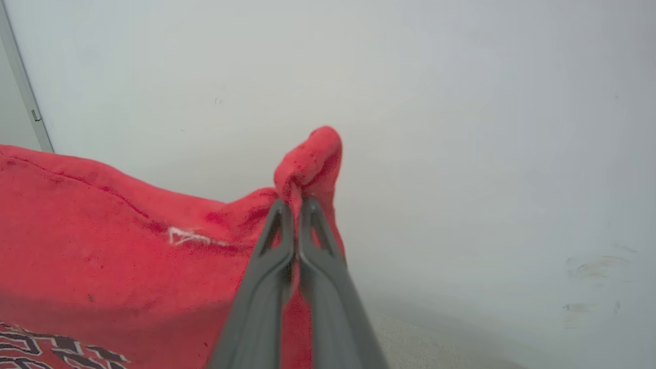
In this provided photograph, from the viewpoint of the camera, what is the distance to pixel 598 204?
0.528m

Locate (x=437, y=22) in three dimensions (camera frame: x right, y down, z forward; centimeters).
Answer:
(15.7, -23.4, 48.4)

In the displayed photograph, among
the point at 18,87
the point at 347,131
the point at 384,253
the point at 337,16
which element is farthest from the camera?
the point at 18,87

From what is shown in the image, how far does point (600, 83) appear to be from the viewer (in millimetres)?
460

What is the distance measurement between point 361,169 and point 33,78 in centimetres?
95.5

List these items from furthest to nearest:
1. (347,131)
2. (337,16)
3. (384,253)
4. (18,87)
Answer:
(18,87) → (384,253) → (347,131) → (337,16)

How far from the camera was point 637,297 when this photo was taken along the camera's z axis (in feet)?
1.881

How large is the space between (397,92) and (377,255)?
0.338m

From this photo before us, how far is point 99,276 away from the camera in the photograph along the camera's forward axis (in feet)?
0.413

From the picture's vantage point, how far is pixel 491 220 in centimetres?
59.1

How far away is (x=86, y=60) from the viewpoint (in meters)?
0.716

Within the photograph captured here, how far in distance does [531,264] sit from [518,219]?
3.83 inches

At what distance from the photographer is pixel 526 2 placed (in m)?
0.445

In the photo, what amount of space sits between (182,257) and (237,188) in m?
0.633

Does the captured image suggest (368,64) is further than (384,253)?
No

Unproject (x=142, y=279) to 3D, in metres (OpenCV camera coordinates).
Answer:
(-0.077, 0.039, 0.124)

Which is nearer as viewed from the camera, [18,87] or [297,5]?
[297,5]

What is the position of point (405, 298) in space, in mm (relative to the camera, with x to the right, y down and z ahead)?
(167, 250, 721)

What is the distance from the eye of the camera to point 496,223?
1.940 ft

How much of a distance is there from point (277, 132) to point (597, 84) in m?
0.498

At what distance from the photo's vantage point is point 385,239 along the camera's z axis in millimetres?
673

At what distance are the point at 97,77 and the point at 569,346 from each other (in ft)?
3.891
